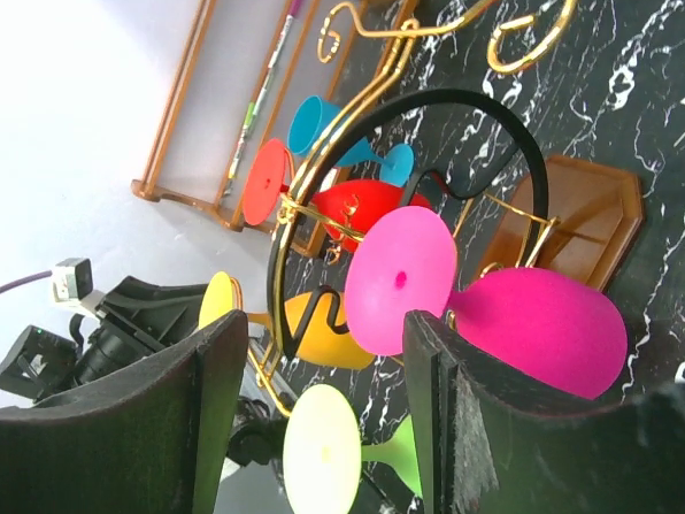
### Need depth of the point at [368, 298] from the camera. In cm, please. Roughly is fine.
roughly 23 cm

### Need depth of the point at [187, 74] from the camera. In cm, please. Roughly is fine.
roughly 70 cm

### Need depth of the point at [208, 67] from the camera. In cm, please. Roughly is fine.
roughly 80 cm

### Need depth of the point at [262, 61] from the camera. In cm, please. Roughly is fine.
roughly 84 cm

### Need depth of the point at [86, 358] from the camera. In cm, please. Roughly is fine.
roughly 53 cm

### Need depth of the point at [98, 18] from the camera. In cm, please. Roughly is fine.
roughly 71 cm

